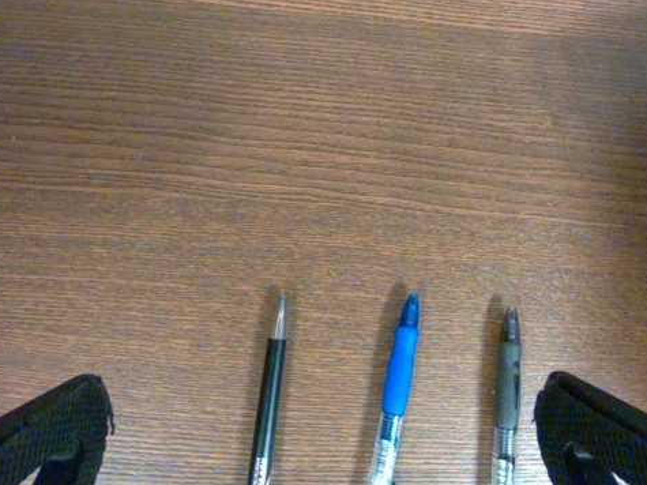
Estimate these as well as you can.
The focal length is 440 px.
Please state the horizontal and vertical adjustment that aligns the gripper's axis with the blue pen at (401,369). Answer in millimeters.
right: 34 and down: 74
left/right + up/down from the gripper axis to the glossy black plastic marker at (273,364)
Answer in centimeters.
left: 2.7 and down: 7.4
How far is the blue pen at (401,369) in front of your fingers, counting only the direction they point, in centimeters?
9.0
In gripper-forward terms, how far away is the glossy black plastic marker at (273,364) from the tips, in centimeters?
9.3
